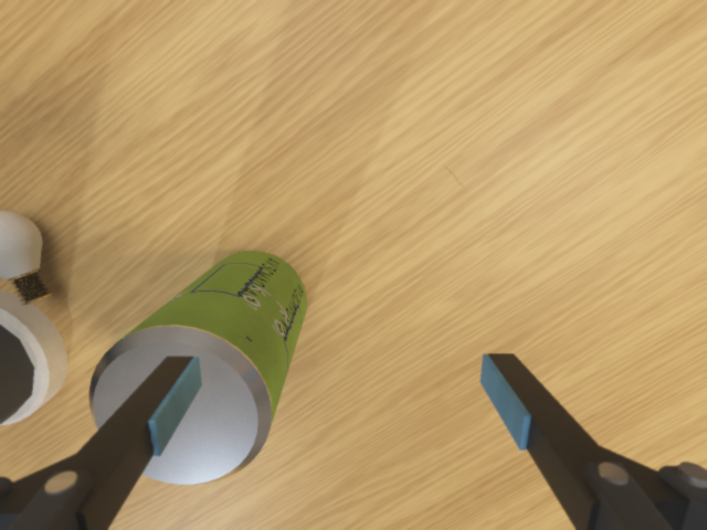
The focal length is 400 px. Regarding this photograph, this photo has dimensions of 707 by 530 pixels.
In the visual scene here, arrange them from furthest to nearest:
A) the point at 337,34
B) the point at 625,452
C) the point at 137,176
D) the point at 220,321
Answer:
the point at 625,452, the point at 137,176, the point at 337,34, the point at 220,321

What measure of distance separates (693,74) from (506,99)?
0.103m

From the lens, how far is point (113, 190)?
9.56 inches

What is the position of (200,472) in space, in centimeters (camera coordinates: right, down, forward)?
(-5.6, 7.6, 14.9)

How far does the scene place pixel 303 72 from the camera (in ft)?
0.739

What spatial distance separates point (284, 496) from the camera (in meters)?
0.302

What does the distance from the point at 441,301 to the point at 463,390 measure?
0.220 feet

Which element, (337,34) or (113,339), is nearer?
(337,34)

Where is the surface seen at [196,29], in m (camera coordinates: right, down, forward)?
(-0.086, -0.128, 0.220)

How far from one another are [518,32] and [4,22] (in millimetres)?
279

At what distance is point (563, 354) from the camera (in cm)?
27.0

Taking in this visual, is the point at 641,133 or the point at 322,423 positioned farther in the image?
the point at 322,423

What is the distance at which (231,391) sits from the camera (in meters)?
0.140

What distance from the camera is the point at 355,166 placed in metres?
0.239

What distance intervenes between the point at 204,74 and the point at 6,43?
0.358 feet

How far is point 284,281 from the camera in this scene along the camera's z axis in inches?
8.77

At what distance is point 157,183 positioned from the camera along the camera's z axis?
0.242m
